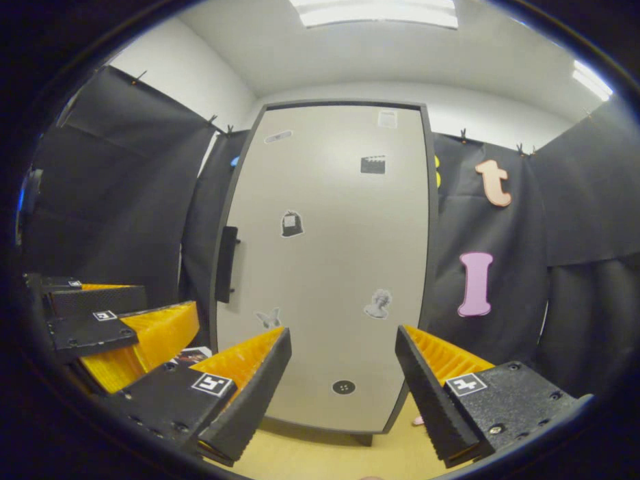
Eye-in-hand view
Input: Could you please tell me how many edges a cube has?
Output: A cube has 12 edges.
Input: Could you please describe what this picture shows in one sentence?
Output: A wide-angle view shows black and orange gripper fingers in front of a pale, dark-edged cabinet-like unit with stickers on it, surrounded by black curtains with colourful letters on the right.
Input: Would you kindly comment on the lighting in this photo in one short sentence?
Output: The scene is brightly lit from overhead, with dark, rounded edges from the wide-angle lens.
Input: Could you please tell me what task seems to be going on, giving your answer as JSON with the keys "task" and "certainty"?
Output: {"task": "possibly approaching the cabinet to open its door", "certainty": "low"}
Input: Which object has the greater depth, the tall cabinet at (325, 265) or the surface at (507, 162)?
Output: The surface at (507, 162) is further away.
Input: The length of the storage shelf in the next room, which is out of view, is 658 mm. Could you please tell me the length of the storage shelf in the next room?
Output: The storage shelf in the next room is 658 mm long.
